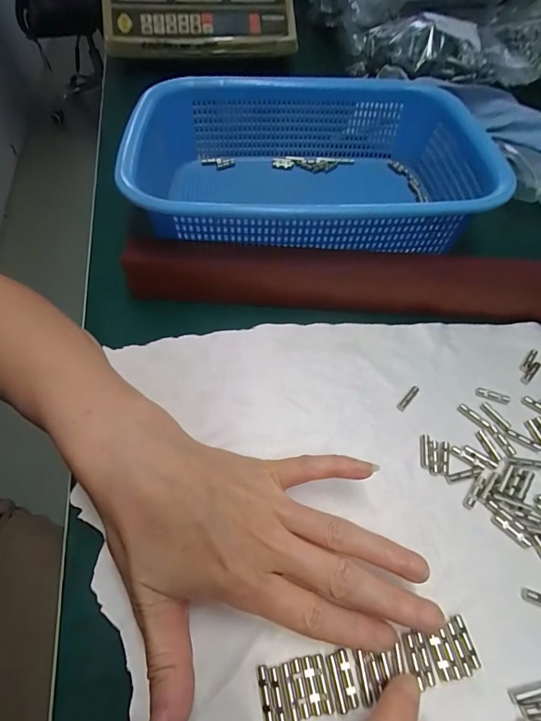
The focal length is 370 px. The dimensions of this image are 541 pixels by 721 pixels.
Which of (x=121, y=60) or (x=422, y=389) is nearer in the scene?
(x=422, y=389)

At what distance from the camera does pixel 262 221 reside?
25.4 centimetres

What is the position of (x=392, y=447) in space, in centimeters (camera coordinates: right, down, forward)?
(7.5, 5.4, 22.8)

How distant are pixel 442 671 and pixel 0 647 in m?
0.295

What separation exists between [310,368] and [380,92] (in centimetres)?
29.2

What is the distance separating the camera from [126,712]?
158 millimetres

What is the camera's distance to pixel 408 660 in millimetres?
166

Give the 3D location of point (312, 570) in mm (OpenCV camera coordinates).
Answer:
(19, 94, 166)

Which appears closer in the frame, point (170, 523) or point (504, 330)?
point (170, 523)

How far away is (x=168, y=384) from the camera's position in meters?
0.244

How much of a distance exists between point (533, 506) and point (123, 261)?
29.7 cm

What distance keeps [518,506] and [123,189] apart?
0.300 metres

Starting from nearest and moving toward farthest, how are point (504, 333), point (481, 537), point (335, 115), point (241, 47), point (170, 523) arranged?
point (170, 523)
point (481, 537)
point (504, 333)
point (335, 115)
point (241, 47)

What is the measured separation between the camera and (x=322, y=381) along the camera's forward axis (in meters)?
0.253

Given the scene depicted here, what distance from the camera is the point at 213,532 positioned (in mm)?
164

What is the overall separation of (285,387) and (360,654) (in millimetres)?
144

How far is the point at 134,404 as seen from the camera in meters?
0.192

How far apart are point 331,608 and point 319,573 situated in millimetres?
16

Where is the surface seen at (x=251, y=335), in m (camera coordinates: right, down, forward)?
(-0.014, -0.018, 0.273)

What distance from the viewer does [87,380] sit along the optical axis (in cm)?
20.0

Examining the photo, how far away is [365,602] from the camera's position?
0.162m

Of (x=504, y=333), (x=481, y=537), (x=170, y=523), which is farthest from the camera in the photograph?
(x=504, y=333)

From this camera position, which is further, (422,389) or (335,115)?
(335,115)
